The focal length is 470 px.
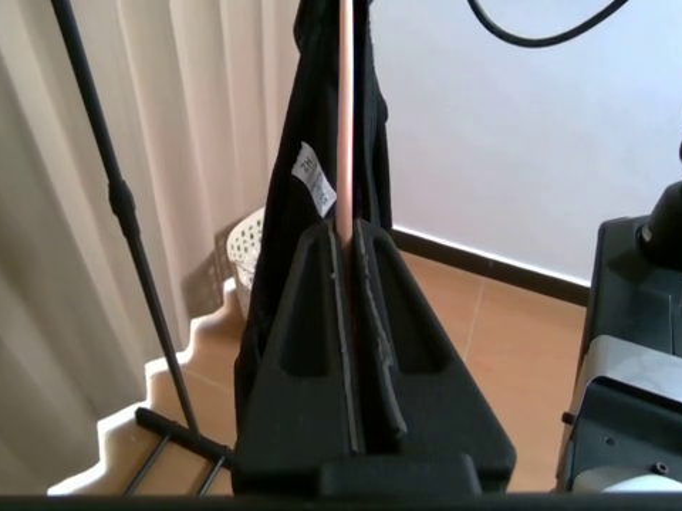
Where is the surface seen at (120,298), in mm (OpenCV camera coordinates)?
(-505, 98, 1020)

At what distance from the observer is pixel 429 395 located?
0.263ft

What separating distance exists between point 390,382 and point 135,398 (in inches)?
51.66

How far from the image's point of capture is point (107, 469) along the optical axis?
1.120 metres

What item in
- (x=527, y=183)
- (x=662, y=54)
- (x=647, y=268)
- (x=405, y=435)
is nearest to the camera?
(x=405, y=435)

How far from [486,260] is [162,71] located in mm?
1199

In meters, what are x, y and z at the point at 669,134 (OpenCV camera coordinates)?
(0.816, -0.304, 1.208)

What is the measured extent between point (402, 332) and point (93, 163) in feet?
2.868

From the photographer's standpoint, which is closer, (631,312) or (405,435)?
(405,435)

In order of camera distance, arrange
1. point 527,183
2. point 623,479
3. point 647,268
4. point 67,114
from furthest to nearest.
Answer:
point 527,183
point 67,114
point 647,268
point 623,479

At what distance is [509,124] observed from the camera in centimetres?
134.4

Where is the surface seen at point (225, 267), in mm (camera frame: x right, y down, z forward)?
(-369, 37, 1440)

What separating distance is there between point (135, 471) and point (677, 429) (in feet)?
3.750

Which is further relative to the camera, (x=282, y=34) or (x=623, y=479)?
(x=282, y=34)

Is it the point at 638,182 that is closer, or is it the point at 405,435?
the point at 405,435

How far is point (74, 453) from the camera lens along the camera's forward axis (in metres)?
1.058

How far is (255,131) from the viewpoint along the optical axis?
130.4cm

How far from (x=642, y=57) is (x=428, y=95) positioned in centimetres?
52.0

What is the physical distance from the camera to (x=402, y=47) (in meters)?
1.340

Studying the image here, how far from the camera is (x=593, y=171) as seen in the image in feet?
4.376

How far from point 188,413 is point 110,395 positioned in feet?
0.668

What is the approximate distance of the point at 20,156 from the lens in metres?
0.692

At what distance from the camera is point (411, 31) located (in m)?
1.307
